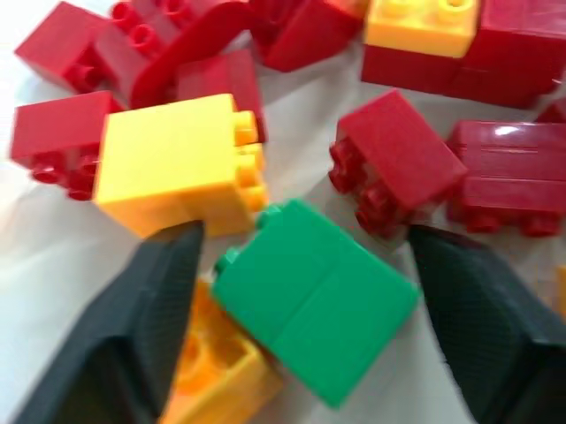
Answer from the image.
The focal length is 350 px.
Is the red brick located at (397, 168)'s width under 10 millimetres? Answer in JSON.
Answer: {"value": false}
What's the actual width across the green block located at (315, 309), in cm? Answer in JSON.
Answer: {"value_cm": 4.0}
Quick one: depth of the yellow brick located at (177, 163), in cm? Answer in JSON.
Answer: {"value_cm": 9.1}
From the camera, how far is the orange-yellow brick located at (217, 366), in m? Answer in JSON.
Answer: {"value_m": 0.084}
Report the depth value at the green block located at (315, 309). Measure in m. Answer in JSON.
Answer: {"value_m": 0.081}
